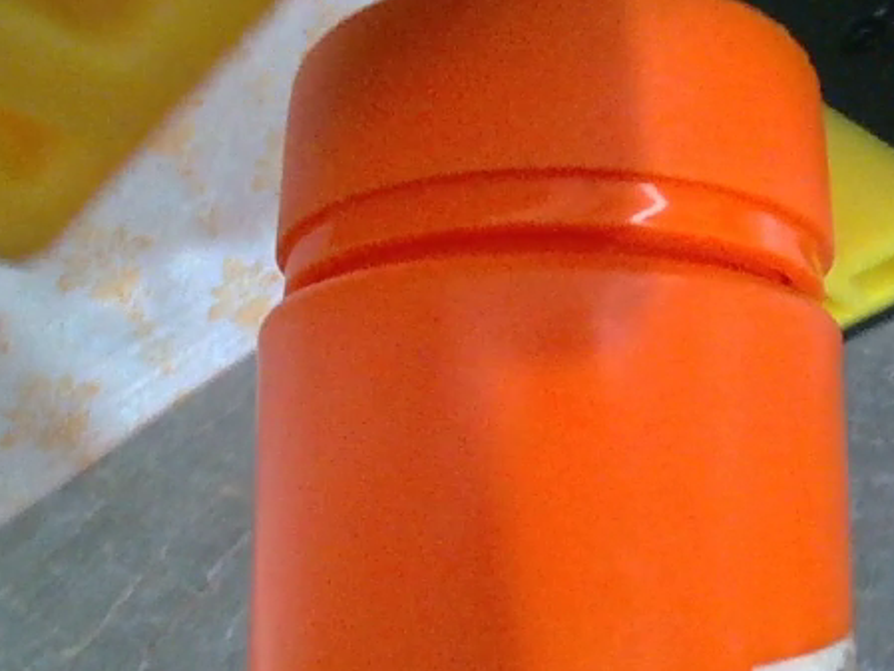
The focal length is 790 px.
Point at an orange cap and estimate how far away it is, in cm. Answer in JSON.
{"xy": [564, 98], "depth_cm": 5.1}
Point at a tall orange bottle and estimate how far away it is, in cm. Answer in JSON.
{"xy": [550, 612], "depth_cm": 4.8}
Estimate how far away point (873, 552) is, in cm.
33.1
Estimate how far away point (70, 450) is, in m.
0.470
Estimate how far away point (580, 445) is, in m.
0.049
